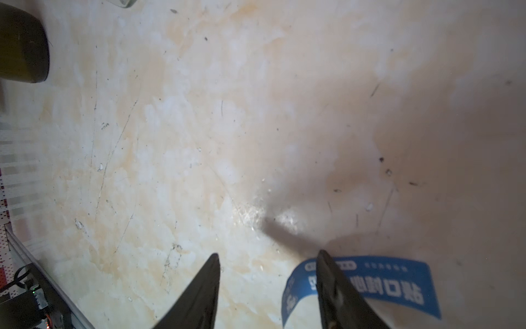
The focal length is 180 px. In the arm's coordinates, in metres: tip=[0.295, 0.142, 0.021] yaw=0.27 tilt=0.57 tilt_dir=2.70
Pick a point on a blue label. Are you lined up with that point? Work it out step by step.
Blue label: at (392, 281)
Where the gripper would land: (279, 248)
Error right in the image ≈ 0.057 m
Error up in the image ≈ 0.002 m
Image right, in the arm's axes = (cos(yaw), sin(yaw)) = (cos(0.27), sin(0.27)) = (0.964, 0.267)
Image up, in the arm's axes = (-sin(yaw), cos(yaw)) = (-0.267, 0.964)
Move = error right · image right + error up · image up = 0.057 · (0.964, 0.267) + 0.002 · (-0.267, 0.964) = (0.054, 0.017) m
New position = tip + move = (0.295, 0.142) + (0.054, 0.017) = (0.349, 0.159) m
Length of the move = √(0.054² + 0.017²) = 0.057 m
Lined up (within 0.02 m)? 0.057 ≥ 0.02, so no
